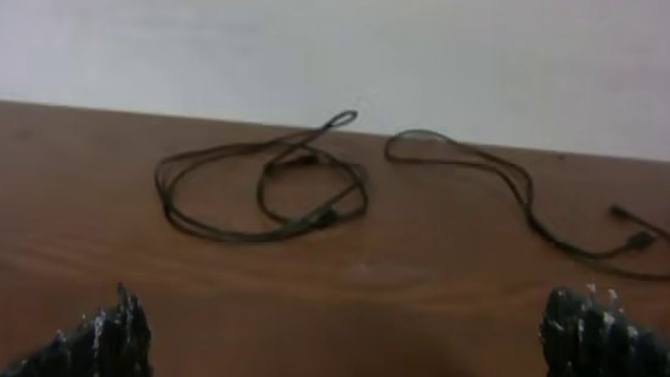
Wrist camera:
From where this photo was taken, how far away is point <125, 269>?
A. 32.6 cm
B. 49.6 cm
A.

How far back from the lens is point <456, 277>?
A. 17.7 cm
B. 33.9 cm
B.

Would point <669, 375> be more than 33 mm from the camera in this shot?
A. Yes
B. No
A.

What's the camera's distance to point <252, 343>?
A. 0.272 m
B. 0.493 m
A.

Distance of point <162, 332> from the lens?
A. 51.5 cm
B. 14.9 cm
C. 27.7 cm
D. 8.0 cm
C.

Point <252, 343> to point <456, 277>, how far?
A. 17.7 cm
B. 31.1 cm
A.

